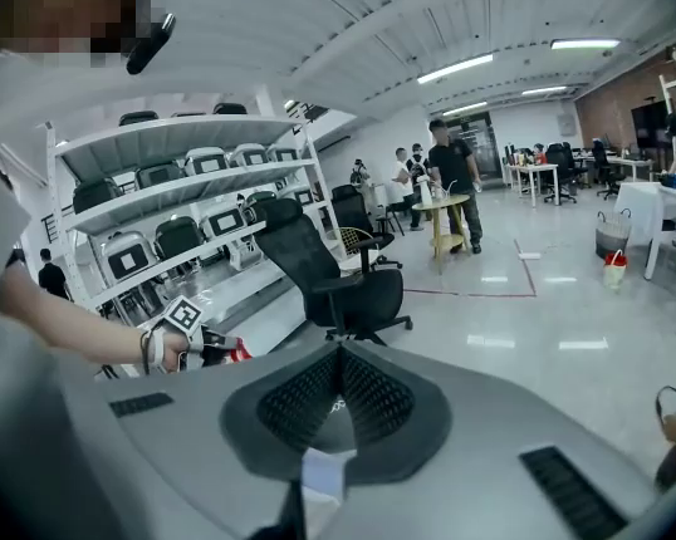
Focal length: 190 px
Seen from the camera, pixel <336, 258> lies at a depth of 1.95m.
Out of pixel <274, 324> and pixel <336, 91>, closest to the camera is pixel <274, 324>.
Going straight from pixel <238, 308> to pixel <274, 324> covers 0.49m.
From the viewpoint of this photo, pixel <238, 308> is 1.82m away.
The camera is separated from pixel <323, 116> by 3.73m.
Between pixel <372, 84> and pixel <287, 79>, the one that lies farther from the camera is pixel <372, 84>.
